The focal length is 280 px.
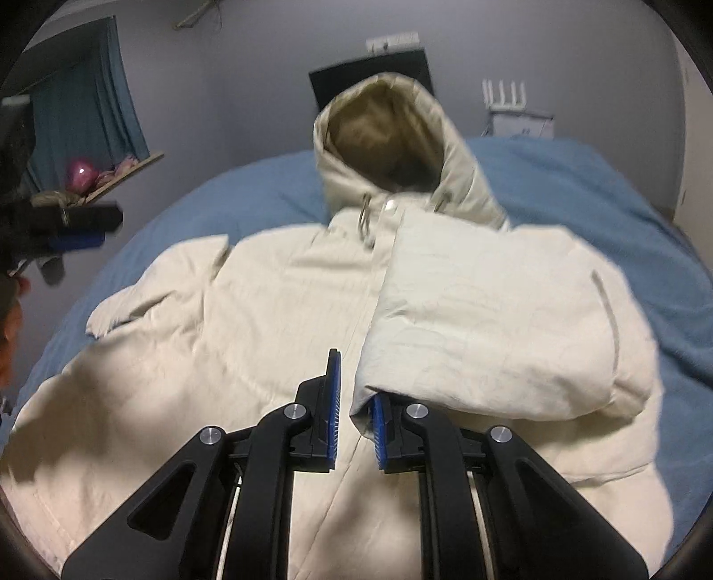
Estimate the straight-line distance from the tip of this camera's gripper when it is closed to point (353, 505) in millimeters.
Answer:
99

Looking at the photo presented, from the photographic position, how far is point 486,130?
1.255m

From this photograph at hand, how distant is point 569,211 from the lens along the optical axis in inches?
12.04

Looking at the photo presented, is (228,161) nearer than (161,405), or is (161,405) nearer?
(161,405)

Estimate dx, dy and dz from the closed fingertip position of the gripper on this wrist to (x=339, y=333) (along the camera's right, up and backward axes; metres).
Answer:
(-0.017, -0.005, -0.146)

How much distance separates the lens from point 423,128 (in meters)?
0.322

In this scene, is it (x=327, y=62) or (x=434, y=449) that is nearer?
(x=434, y=449)

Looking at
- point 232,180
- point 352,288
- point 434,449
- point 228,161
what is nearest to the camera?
point 434,449

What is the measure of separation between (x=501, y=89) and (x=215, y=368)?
5.643ft

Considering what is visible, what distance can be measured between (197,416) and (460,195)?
13.12 inches

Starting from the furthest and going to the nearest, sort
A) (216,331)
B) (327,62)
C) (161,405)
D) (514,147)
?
1. (327,62)
2. (514,147)
3. (216,331)
4. (161,405)

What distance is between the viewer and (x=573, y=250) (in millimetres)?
244

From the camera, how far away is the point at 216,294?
30.8cm

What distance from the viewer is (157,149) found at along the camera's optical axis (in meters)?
1.394

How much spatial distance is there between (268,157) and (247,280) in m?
1.951

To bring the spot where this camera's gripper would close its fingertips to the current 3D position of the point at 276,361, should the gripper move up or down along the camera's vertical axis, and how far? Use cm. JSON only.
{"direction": "down", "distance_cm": 3.0}

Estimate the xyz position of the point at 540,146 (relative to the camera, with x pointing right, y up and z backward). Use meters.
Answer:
(0.478, 0.379, -0.519)

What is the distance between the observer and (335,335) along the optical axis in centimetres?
27.5

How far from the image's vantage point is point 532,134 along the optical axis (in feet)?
3.498

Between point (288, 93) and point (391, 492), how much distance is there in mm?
2101

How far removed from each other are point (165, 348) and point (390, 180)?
394 mm

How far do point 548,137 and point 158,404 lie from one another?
174.0 centimetres

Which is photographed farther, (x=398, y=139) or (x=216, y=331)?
(x=398, y=139)

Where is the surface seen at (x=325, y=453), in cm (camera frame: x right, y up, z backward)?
(-0.8, -4.3, -6.5)

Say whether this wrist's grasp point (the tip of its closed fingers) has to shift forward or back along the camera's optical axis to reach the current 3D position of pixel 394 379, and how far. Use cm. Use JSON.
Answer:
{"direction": "back", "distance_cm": 3.6}

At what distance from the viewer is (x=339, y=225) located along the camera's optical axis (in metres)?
0.388

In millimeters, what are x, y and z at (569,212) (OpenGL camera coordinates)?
(318, 120, -306)
